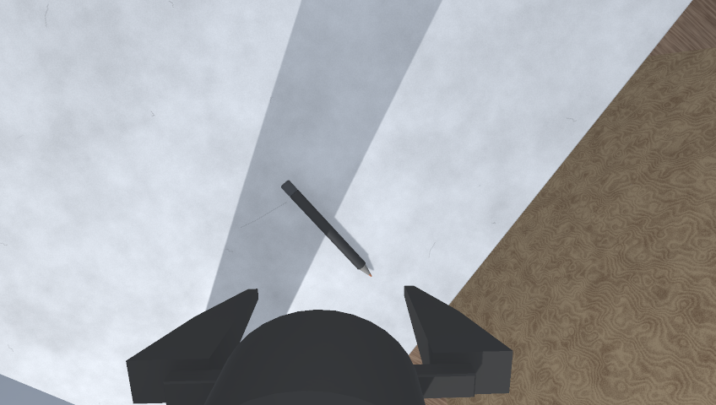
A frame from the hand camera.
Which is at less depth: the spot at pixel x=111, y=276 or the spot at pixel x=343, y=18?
spot at pixel x=343, y=18
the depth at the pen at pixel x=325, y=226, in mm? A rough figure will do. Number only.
331
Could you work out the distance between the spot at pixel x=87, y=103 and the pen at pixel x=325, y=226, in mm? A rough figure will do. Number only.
228
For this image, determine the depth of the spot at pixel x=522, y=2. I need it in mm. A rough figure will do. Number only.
294
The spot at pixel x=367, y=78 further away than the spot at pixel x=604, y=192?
Nope
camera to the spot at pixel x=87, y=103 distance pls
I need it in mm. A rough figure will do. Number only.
302
